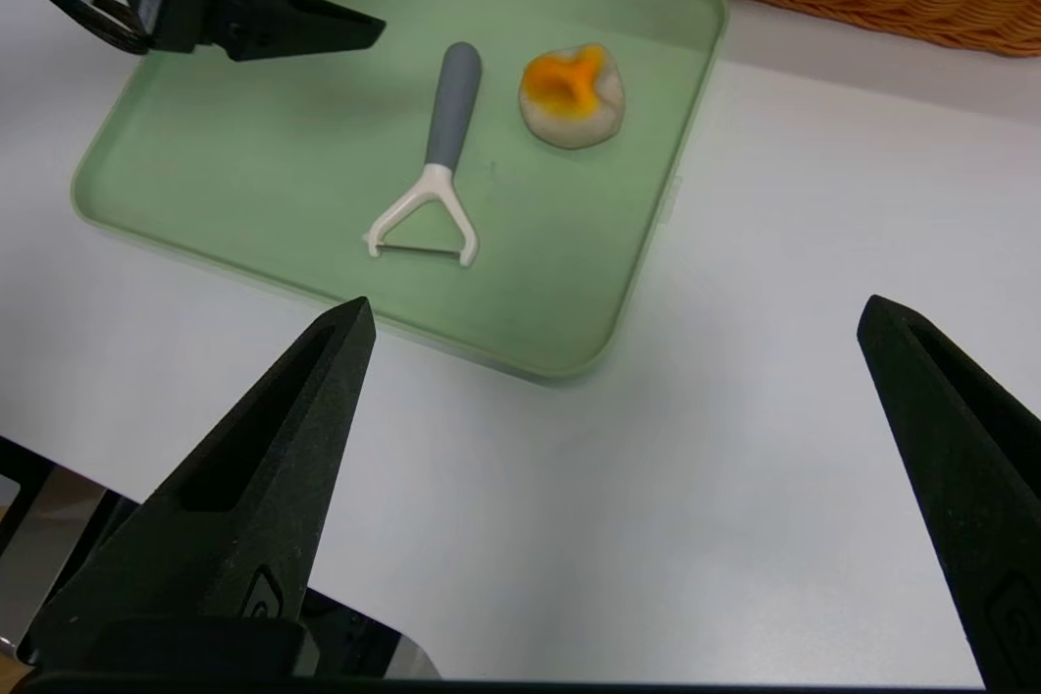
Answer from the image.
Prompt: gripper aperture needed for the round food? A rough figure will do.
Response: about 58mm

Prompt: Work out how far the peeler is from the camera's viewpoint. A rough figure will do.
Response: about 386mm

Prompt: How far away from the viewer does the wicker basket sit? A rough figure will do.
Response: about 328mm

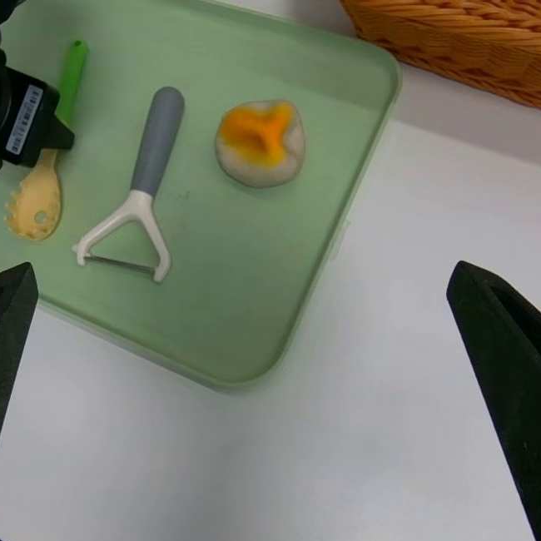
Prompt: gripper aperture needed for the food at (261, 127)? A rough figure will do.
Response: about 58mm

Prompt: Work out how far the peeler is from the camera's viewpoint. A rough figure will do.
Response: about 385mm

Prompt: How far away from the viewer does the tray sit? A rough figure will do.
Response: about 355mm

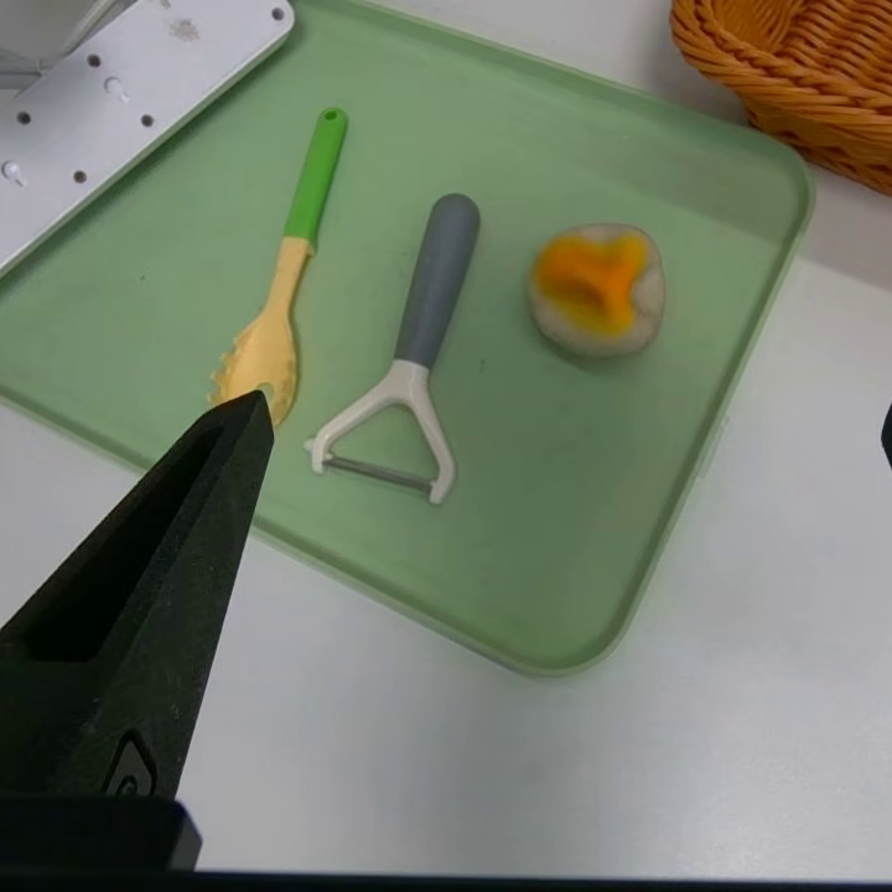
Prompt: Work out how far the food at (595, 286) is from the camera's viewpoint. A rough figure will do.
Response: about 330mm

Prompt: How far away from the viewer does the peeler at (452, 221) sit? A rough figure will do.
Response: about 371mm

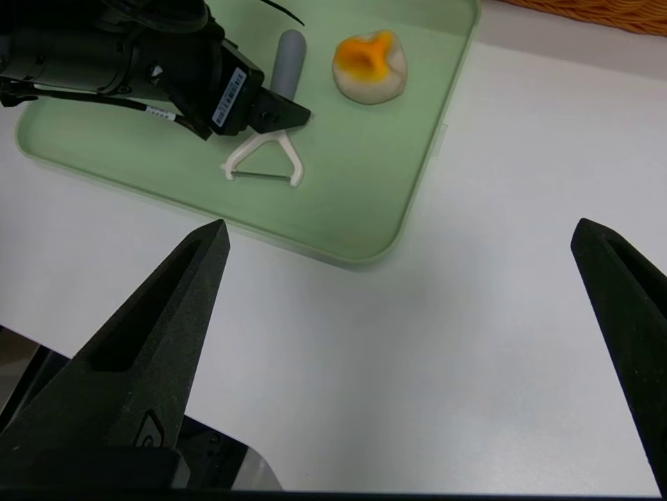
Prompt: Work out how far the tray is from the camera's viewpoint. A rough figure will do.
Response: about 357mm

Prompt: How far away from the viewer does the food sit? A rough figure will do.
Response: about 345mm

